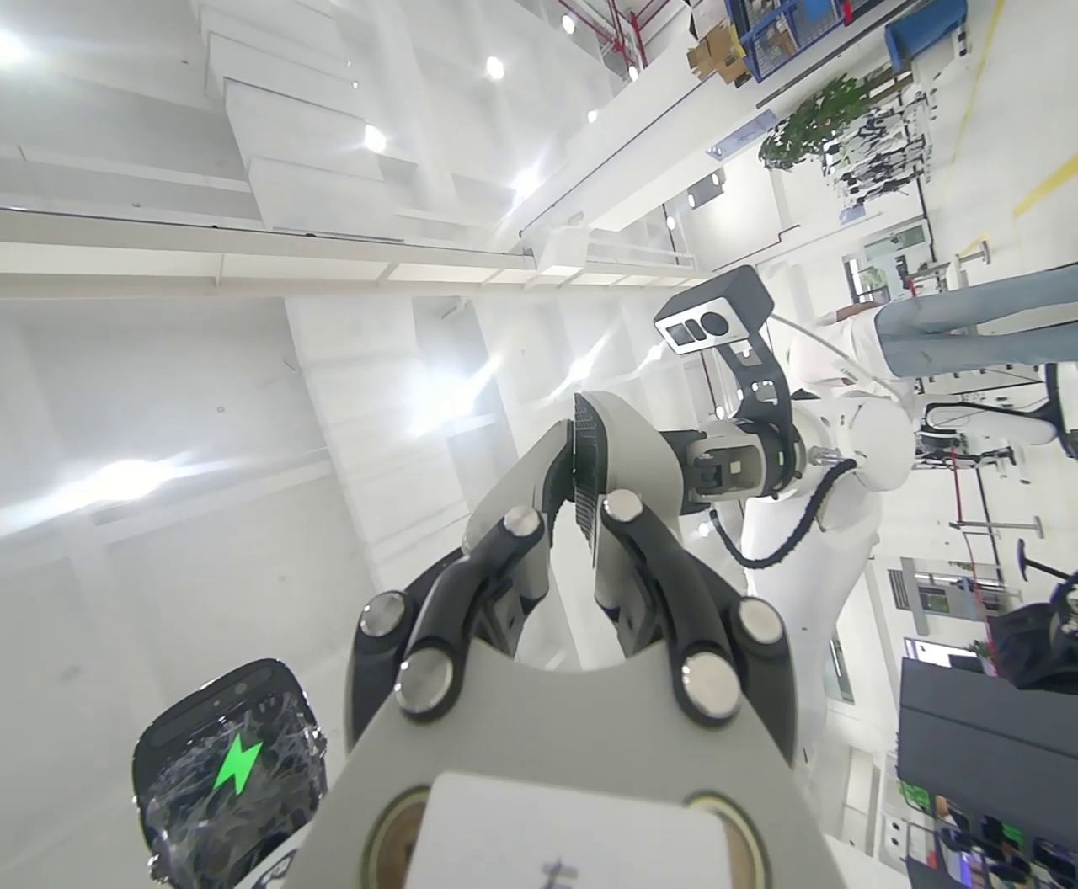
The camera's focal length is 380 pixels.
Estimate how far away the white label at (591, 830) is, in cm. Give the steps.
True size ≈ 3.7 cm
Opposite edges: (420, 830), (723, 830)
Size in pixels = 723 - 420 = 303 px
Distance = focal length * true size / size in pixels = 380 * 3.7 / 303 = 4.6 cm
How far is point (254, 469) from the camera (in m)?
4.175
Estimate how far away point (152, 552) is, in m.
3.695
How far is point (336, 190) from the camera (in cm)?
418.8
